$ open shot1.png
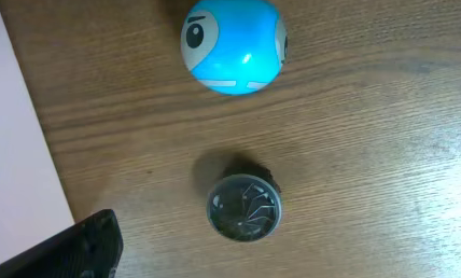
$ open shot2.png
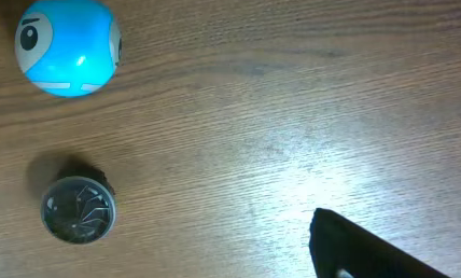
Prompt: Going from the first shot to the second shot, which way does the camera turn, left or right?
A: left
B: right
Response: B

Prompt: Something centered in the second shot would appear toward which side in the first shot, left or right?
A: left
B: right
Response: B

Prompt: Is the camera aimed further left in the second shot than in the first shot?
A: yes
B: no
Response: B

